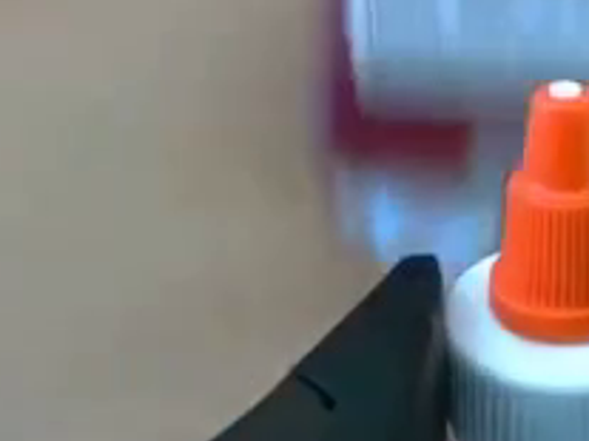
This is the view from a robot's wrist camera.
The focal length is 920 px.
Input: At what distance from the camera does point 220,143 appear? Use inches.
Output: 7 in
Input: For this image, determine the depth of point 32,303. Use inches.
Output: 7 in
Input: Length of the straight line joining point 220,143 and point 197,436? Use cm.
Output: 6 cm
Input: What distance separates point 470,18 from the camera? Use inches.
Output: 5 in
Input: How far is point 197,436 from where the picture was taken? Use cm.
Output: 19 cm
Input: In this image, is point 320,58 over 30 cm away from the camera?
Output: no
